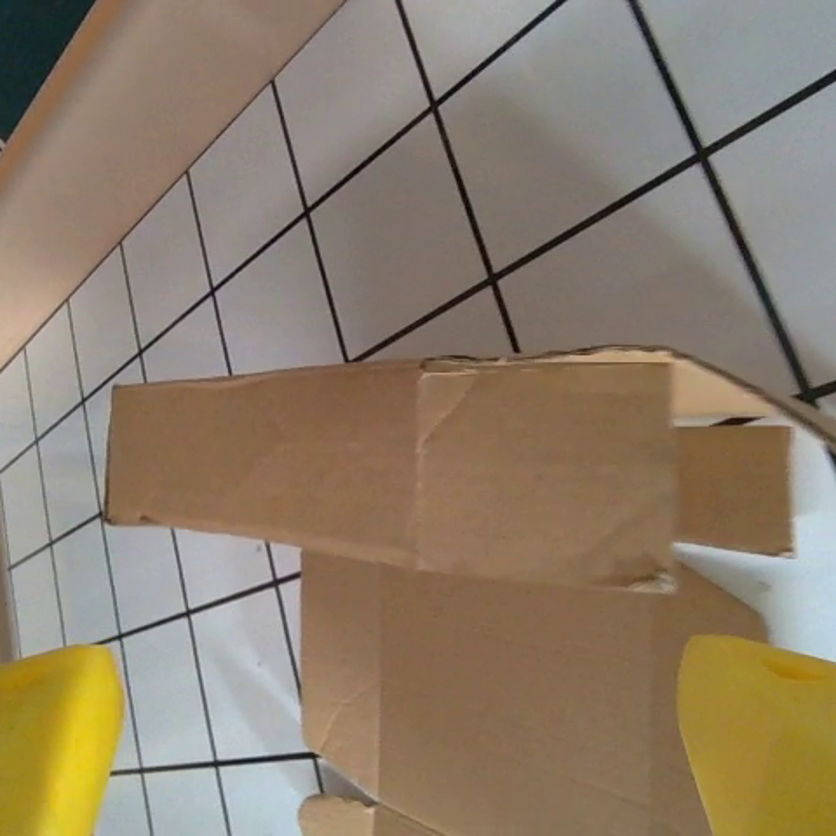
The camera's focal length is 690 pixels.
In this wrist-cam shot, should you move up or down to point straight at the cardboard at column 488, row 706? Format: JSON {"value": "down"}
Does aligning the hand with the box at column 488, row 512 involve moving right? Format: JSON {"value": true}
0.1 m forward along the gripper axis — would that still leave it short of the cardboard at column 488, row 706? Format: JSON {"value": true}
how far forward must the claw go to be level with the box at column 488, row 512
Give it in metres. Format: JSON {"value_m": 0.057}
